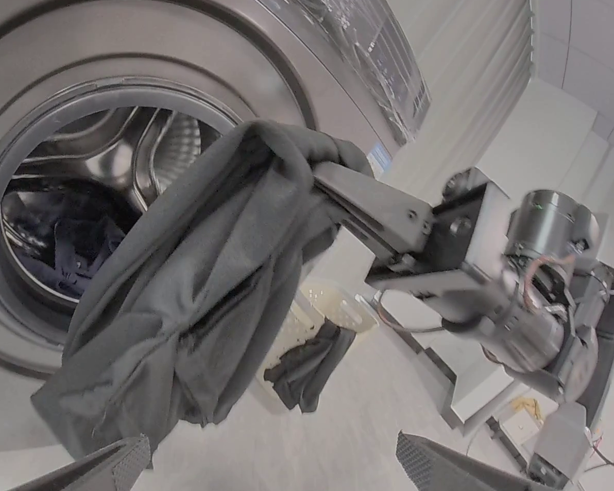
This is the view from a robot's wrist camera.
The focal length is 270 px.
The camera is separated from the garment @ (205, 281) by 12 cm.
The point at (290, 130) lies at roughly 11 cm from the camera.
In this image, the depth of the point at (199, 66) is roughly 20 cm.
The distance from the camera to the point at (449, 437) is 129 cm.
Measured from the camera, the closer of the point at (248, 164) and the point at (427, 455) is the point at (427, 455).
